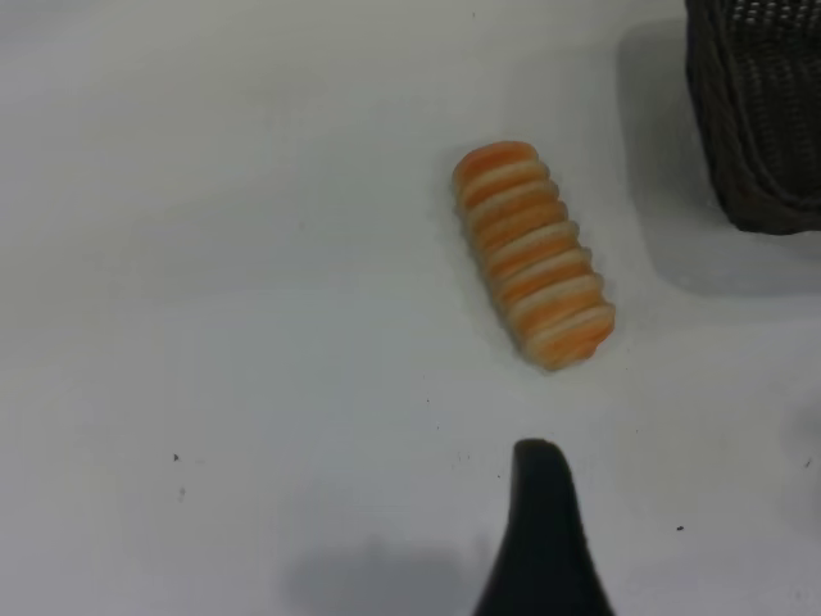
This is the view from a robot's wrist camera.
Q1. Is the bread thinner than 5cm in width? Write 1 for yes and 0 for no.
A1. 0

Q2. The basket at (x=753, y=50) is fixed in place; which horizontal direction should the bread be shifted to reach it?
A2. Right

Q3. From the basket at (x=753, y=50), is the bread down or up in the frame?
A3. Down

